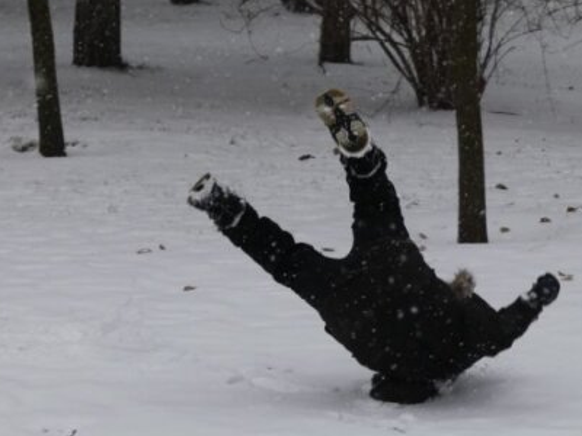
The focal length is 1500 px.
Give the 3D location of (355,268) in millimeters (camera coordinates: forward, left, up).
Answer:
(6501, -279, -216)

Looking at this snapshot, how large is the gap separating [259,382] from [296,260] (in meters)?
0.83

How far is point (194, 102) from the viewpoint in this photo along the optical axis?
1841 cm

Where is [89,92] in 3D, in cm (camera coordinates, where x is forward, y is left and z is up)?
(1839, 238, 149)

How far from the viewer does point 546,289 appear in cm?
653

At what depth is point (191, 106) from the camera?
18031mm

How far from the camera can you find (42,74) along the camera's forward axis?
13.9 metres

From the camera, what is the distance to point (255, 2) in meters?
27.2

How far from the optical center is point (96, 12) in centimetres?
2008

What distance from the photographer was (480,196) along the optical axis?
10.3 meters

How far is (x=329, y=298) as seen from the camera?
21.4 ft

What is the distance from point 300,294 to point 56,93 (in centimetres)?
779

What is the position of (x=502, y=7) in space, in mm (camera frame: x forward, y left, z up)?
(17974, -2529, 2518)

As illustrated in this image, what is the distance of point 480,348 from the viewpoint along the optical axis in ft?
21.7
